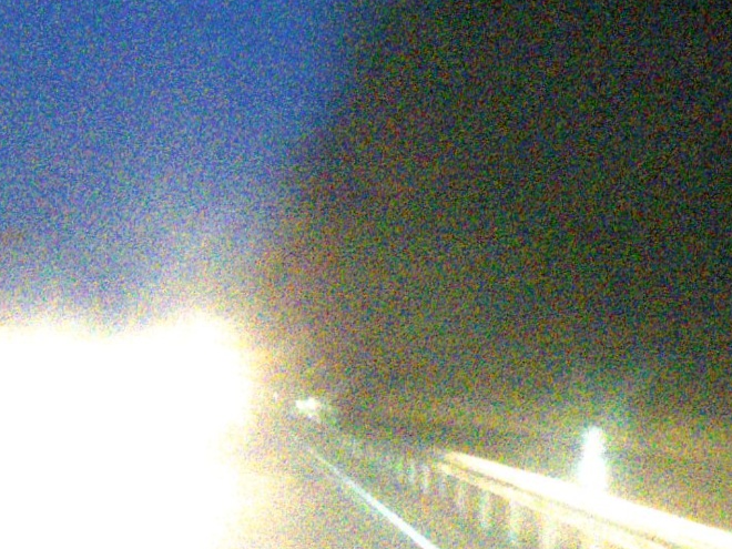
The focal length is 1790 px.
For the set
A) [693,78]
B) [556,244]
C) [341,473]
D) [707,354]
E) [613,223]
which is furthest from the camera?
[556,244]

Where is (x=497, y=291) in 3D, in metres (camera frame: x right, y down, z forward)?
(3.54, 0.44, 48.61)

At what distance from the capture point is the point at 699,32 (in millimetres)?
25094

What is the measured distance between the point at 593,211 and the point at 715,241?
28.4ft

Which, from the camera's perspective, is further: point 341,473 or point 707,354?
point 341,473

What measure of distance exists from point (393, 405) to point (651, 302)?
19.2m

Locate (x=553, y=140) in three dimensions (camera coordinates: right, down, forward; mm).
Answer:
(3934, -2671, 38062)

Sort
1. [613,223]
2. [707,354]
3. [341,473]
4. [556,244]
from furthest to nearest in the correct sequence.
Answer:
1. [556,244]
2. [613,223]
3. [341,473]
4. [707,354]

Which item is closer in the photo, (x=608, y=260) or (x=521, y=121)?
(x=608, y=260)

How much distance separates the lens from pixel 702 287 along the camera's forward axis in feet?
91.8

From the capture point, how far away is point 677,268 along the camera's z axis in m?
28.1

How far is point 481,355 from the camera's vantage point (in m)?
44.2

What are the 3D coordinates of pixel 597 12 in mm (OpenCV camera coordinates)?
(3369, -3630, 26511)

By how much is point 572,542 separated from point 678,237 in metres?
12.0

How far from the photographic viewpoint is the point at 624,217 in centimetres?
3406

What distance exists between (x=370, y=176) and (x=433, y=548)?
32153mm

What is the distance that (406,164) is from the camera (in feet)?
153

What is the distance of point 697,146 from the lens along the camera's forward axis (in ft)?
83.2

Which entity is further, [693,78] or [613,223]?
[613,223]

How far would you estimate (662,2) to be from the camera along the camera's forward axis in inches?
980

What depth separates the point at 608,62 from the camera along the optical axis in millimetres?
26994

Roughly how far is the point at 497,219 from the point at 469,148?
364 inches

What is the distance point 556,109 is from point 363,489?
11.8m
